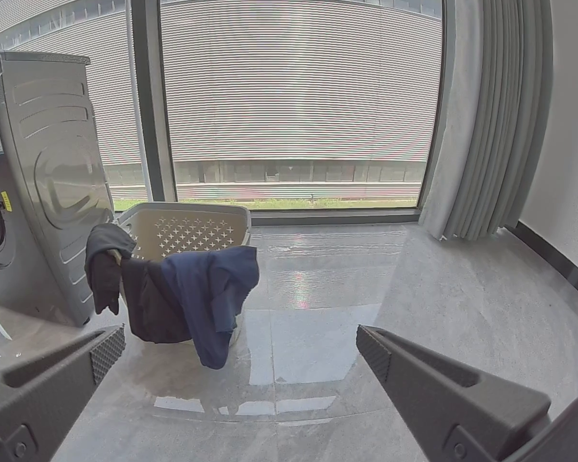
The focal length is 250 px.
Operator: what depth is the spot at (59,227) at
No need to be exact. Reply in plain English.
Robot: Looking through the camera, the spot at (59,227) is about 51 cm away.
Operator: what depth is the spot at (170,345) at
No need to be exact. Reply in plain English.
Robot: Looking through the camera, the spot at (170,345) is about 66 cm away.
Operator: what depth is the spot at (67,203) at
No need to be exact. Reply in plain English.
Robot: Looking through the camera, the spot at (67,203) is about 54 cm away.
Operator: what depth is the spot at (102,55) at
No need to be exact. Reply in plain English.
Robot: Looking through the camera, the spot at (102,55) is about 77 cm away.
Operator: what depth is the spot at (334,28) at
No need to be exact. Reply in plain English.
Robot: Looking through the camera, the spot at (334,28) is about 93 cm away.
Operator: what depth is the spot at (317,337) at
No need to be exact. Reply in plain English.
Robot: Looking through the camera, the spot at (317,337) is about 76 cm away.
